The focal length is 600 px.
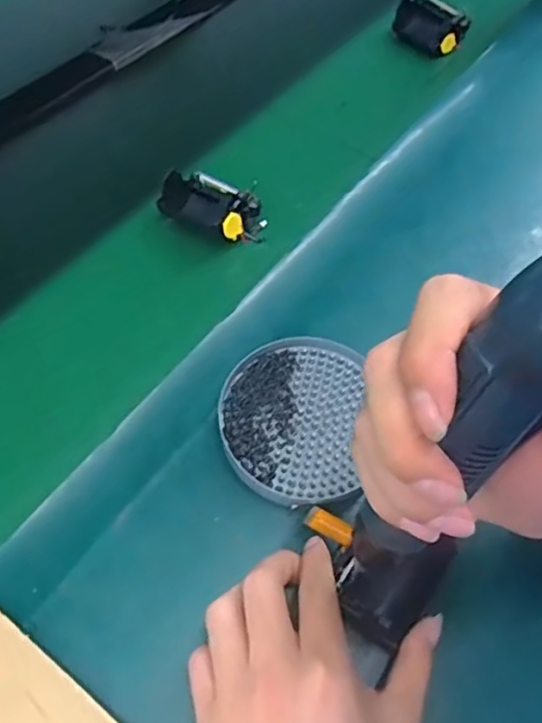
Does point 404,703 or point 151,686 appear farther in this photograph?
point 151,686

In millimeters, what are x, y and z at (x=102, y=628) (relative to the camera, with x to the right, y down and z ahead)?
(-93, 148, 339)

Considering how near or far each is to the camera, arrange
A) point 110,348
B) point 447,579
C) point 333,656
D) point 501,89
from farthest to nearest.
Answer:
point 501,89
point 110,348
point 447,579
point 333,656

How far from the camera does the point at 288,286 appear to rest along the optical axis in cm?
46.0

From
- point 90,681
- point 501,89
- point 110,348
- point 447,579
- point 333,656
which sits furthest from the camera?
point 501,89

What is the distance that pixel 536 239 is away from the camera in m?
0.504

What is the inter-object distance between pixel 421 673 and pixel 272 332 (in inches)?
9.42

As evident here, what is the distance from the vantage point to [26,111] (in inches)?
23.59

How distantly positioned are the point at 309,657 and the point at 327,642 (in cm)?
1.0

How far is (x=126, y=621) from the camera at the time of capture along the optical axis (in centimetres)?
34.1

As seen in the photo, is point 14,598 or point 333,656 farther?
point 14,598

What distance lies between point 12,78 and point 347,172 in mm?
444

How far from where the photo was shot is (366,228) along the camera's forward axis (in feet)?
1.628

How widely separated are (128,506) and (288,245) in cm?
24.8

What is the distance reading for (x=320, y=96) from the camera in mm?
629

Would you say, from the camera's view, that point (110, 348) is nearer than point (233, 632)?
No

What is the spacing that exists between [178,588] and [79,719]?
0.078 m

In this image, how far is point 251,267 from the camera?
1.609 feet

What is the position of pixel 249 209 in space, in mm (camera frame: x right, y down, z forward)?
(-17, -124, 488)

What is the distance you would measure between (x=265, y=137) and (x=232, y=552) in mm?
412

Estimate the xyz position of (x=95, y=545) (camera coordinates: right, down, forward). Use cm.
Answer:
(-10.3, 10.9, 36.0)

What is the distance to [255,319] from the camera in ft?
1.451

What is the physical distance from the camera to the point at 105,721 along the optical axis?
306 mm
